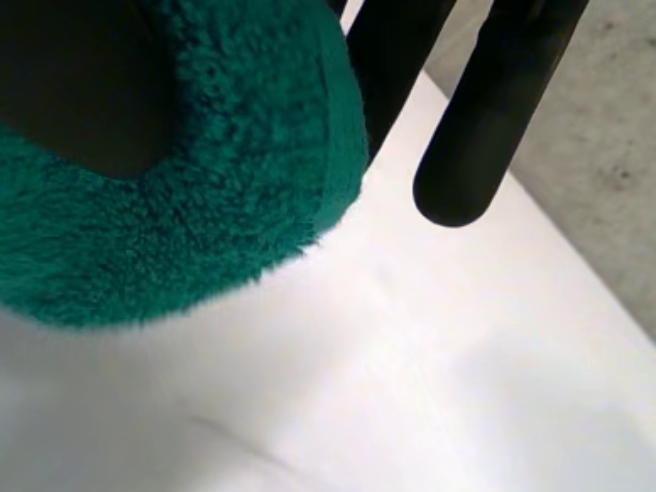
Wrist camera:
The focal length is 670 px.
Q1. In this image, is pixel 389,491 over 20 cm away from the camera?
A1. Yes

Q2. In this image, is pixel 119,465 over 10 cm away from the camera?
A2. Yes

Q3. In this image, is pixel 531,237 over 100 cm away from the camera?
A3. No

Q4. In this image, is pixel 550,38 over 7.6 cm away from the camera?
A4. Yes

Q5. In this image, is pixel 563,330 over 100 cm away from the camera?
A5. No

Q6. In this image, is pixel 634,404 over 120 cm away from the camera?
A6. No

